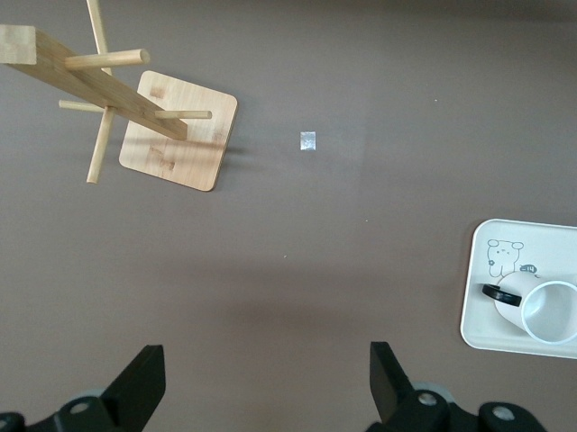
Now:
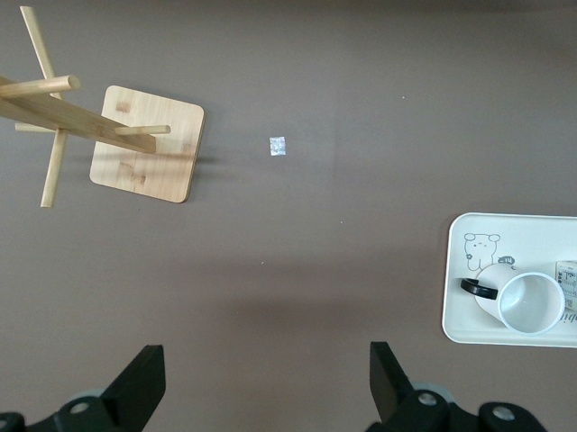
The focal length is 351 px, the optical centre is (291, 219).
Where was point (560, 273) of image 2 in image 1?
out of view
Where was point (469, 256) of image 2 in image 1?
[491, 263]
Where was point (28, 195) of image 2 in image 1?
[56, 175]
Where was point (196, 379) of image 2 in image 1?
[211, 369]
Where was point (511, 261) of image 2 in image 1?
[533, 270]
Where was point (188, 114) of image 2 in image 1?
[221, 104]
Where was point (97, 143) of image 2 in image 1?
[131, 126]
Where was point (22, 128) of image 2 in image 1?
[66, 105]
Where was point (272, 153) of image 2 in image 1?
[302, 147]
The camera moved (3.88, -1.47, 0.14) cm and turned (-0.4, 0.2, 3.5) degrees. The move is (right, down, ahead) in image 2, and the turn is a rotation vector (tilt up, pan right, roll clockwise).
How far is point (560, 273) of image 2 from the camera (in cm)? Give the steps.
Same point in image 1: out of view, so can't triangulate
Depth by eye ≈ 57.7 cm
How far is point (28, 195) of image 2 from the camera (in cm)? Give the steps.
Same point in image 1: (56, 175)
Lens distortion: small
With the camera's turn undone = (56, 175) rotated by (0.4, -0.2, -3.5) degrees = (52, 187)
Shift in x = 52 - 28 = 24 px
Pixels from centre = 52 - 291 = -239 px
Depth = (focal length × move right - pixels from centre × move ahead) / shift = (351 × 3.88 - (-239) × 0.14) / 24 = (1361.88 - (-33.46)) / 24 = 1395.34 / 24 = 58.1 cm
